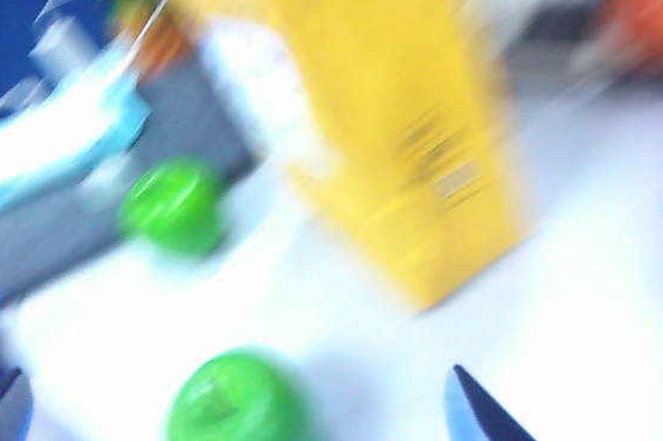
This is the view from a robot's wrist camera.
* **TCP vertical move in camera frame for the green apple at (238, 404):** down
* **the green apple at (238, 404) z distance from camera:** 27.1 cm
